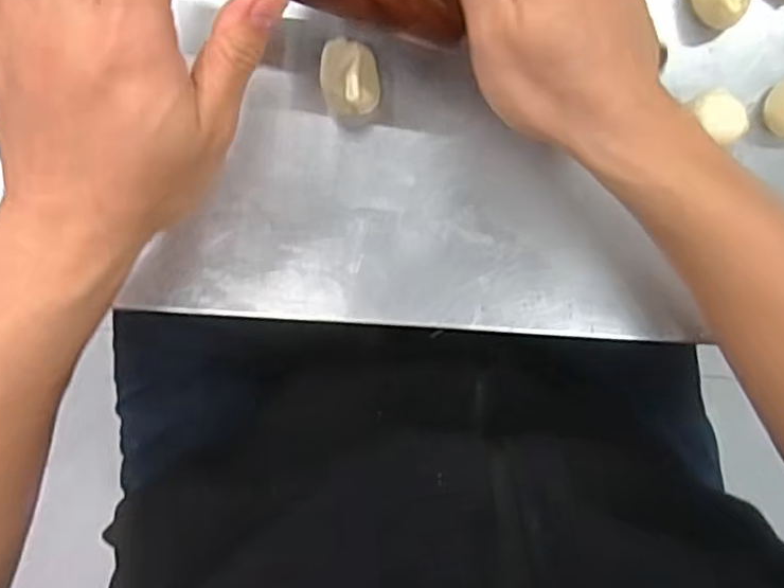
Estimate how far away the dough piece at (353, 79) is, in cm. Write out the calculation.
Edges: (346, 37), (346, 121)
True size ≈ 4.5 cm
Size in the image = 121 − 37 = 84 px
Focal length ≈ 700 px
Distance = focal length × true size ÷ size in the image = 700 × 4.5 ÷ 84 = 37.5 cm
